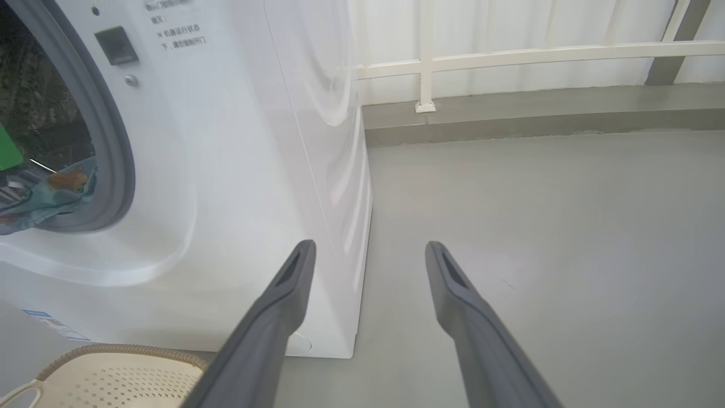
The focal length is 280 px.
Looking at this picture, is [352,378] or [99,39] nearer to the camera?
[99,39]

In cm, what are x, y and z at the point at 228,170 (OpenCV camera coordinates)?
(-9.9, -2.4, 20.5)

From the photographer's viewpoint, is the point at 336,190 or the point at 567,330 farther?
the point at 567,330

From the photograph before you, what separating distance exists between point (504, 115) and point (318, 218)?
0.820 m

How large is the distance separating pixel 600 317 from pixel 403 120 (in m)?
0.709

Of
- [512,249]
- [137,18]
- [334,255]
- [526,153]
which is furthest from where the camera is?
[526,153]

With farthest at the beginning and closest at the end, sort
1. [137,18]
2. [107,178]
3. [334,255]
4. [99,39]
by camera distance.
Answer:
[334,255] > [107,178] > [99,39] > [137,18]

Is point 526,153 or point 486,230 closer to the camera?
point 486,230

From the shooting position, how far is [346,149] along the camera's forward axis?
0.421 metres

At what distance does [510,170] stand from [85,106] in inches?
32.52

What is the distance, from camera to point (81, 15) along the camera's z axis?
0.525 feet

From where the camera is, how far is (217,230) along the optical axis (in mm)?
249

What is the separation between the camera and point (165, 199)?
0.841ft

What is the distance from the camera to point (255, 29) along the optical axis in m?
0.169

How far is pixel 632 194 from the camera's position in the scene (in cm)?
61.6

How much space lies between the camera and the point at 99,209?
0.900 feet

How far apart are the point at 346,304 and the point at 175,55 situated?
1.125ft

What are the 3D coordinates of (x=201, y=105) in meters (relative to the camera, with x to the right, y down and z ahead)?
(-0.102, -0.063, 0.174)

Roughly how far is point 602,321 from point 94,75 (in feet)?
2.223

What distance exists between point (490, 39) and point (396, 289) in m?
0.812

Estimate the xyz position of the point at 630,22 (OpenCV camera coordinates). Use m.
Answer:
(0.815, -0.549, 0.773)

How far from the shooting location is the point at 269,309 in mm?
70

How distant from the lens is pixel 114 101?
19.9 cm
